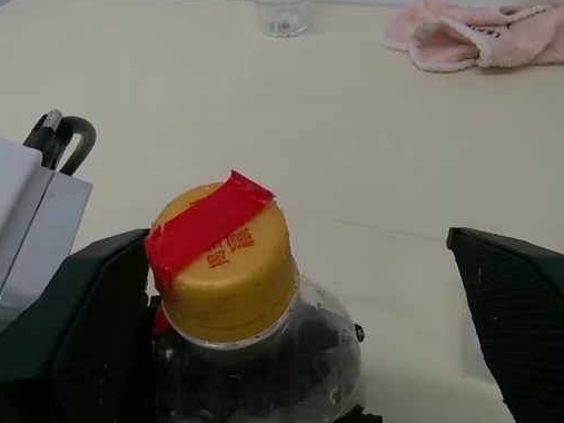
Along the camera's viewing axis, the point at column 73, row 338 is 6.1 cm out.
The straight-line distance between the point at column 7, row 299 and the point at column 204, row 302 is 4.0 cm.
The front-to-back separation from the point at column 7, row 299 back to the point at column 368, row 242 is 23.1 cm.
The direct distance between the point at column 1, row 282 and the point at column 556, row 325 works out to 10.0 cm.
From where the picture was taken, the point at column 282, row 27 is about 53.8 cm away.
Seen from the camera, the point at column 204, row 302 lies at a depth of 8.3 cm.
